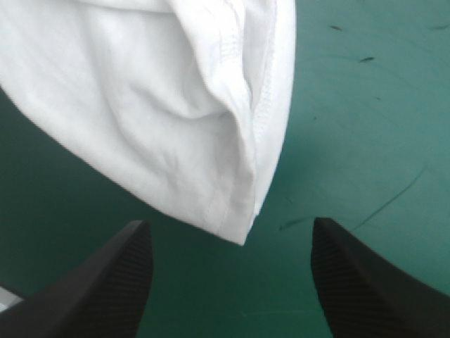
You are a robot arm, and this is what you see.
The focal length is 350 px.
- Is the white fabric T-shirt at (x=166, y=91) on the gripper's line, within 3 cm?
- no
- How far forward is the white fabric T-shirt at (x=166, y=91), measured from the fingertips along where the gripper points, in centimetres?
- Around 4.2 cm forward.
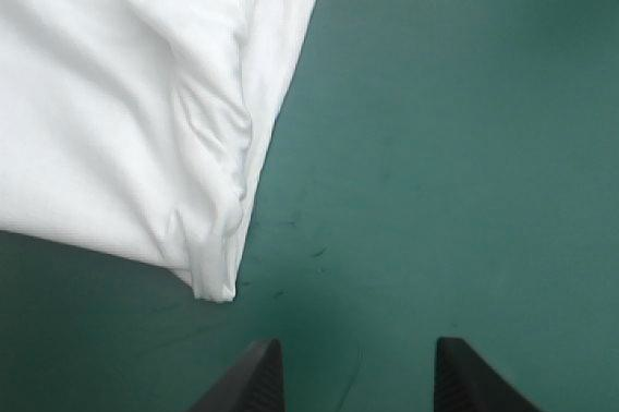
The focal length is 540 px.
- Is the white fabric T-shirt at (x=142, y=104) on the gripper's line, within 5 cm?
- no
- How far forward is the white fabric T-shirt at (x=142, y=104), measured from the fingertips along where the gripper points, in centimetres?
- Around 20.3 cm forward.
